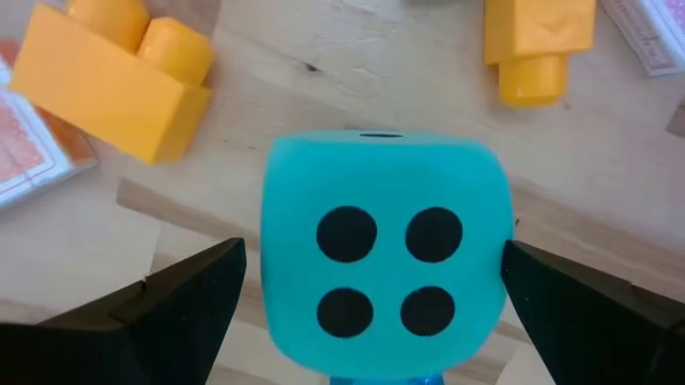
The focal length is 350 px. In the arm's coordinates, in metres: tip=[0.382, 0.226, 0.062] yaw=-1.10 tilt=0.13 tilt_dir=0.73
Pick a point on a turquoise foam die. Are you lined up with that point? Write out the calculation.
Turquoise foam die: pixel (380, 251)
Spot straight below the gripper: (376, 253)
Error right in the image ≈ 0.001 m
Error up in the image ≈ 0.003 m
Image right, in the arm's axes = (cos(yaw), sin(yaw)) = (cos(-1.10), sin(-1.10)) = (0.454, -0.891)
Image up, in the arm's axes = (-sin(yaw), cos(yaw)) = (0.891, 0.454)
Move = error right * image right + error up * image up = 0.001 * (0.454, -0.891) + 0.003 * (0.891, 0.454) = (0.003, 0.000) m
Goal = tip + move = (0.382, 0.226) + (0.003, 0.000) = (0.385, 0.226) m
Length of the move = sqrt(0.003^2 + 0.000^2) = 0.003 m
Lined up (within 0.02 m)? 0.003 < 0.02, so yes
